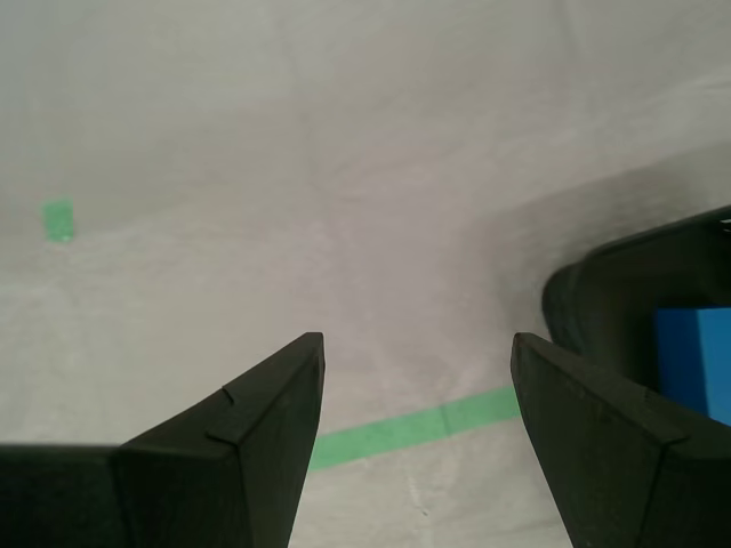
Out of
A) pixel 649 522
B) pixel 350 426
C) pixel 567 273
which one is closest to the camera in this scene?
pixel 649 522

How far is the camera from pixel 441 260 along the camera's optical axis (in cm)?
27.7

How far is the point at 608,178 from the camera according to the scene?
0.278 metres

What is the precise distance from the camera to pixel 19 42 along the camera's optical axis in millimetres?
293

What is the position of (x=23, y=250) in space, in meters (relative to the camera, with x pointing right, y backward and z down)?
(-0.227, -0.286, -0.017)

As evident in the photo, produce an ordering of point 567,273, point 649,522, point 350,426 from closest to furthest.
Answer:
point 649,522 → point 567,273 → point 350,426

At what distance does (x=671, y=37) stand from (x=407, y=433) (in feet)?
0.976

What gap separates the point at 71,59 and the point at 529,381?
0.347m

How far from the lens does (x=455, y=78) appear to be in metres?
0.283

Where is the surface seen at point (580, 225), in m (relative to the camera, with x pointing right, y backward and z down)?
(0.127, -0.276, -0.032)

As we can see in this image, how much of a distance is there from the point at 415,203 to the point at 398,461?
0.518ft

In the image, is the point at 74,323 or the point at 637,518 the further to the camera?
the point at 74,323

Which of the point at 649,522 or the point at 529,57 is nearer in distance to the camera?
the point at 649,522

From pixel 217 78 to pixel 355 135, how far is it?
0.098 m

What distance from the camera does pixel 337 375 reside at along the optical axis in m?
0.275

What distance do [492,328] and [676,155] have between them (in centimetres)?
15.8

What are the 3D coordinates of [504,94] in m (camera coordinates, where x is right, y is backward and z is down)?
(0.081, -0.282, -0.116)

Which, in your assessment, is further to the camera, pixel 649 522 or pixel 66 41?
pixel 66 41

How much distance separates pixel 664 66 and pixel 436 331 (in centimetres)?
22.0

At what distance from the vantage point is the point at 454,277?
0.276m

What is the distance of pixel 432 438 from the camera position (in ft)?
0.889

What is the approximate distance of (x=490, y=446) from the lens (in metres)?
0.270

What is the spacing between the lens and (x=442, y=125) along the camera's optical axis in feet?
0.925
